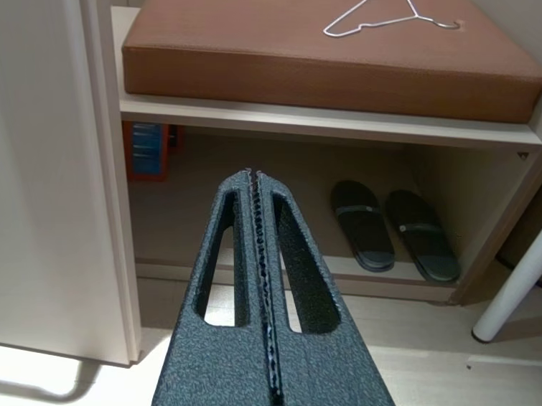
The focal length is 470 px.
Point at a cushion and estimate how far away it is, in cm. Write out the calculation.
Position in the image: (319, 46)
Opposite edges: (131, 28), (534, 60)
Apparent size = sqrt((534 - 131)^2 + (60 - 28)^2) = 404 px
Actual size ≈ 66.5 cm
Depth = focal length * actual size / apparent size = 470 * 66.5 / 404 = 77.4 cm
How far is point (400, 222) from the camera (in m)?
1.058
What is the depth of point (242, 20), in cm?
82.5
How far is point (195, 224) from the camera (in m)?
1.078
